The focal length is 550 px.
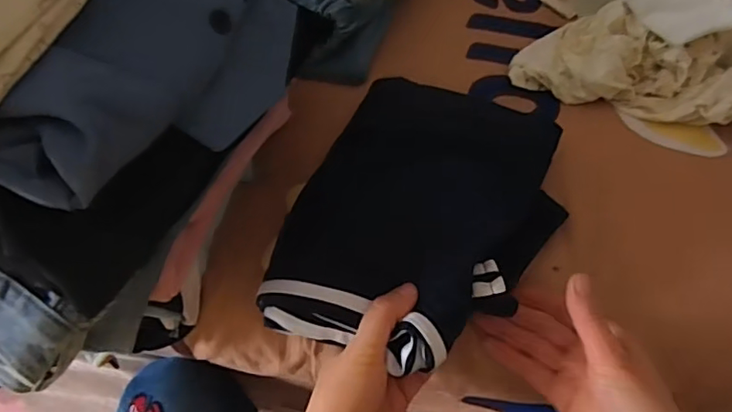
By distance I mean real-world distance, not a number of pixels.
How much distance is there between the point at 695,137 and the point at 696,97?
0.04 metres

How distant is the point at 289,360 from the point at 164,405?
0.391ft

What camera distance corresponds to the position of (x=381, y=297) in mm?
369

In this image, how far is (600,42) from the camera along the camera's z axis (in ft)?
1.67

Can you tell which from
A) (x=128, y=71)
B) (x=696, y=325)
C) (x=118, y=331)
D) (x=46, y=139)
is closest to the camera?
(x=46, y=139)

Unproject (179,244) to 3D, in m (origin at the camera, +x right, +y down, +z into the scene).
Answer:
(-0.136, 0.028, 0.398)

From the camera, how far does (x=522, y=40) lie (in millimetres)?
569

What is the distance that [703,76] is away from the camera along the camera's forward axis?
0.50 meters

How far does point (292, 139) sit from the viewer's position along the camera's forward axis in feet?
1.70

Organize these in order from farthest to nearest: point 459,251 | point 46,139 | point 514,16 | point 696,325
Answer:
point 514,16 > point 696,325 > point 459,251 > point 46,139

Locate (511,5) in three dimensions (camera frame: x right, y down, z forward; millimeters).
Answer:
(166, -229, 622)

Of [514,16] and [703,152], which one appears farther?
[514,16]

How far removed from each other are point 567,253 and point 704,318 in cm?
10.8

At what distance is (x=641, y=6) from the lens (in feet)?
1.66

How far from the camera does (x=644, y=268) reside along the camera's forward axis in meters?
0.45

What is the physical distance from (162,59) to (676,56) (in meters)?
0.44

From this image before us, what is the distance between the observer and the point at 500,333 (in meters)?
0.42

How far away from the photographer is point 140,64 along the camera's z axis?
28.2 centimetres

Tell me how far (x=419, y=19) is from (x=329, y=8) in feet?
0.40

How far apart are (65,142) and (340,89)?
1.095 ft

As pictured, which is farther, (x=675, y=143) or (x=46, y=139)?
(x=675, y=143)

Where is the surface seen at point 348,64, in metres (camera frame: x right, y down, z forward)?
(-0.018, -0.143, 0.549)

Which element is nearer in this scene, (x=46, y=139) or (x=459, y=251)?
(x=46, y=139)
